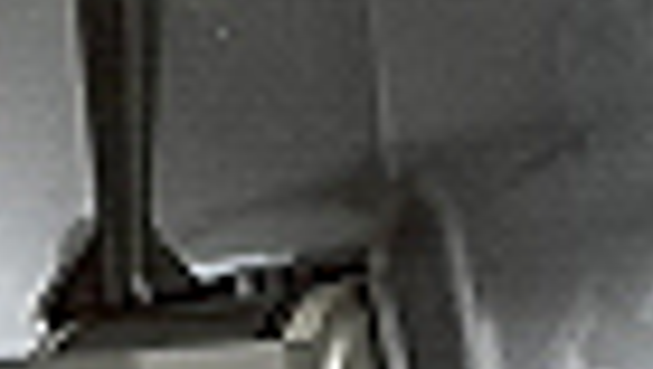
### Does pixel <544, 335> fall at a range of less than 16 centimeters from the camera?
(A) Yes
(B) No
B

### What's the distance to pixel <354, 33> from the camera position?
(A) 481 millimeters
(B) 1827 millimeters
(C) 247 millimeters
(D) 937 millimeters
A

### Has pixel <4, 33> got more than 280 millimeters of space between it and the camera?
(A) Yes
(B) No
A

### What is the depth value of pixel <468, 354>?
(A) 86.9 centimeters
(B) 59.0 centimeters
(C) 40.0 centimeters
C

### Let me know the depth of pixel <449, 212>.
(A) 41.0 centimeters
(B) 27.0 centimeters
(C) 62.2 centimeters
A

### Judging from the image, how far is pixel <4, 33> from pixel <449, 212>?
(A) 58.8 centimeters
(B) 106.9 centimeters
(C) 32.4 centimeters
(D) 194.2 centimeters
C

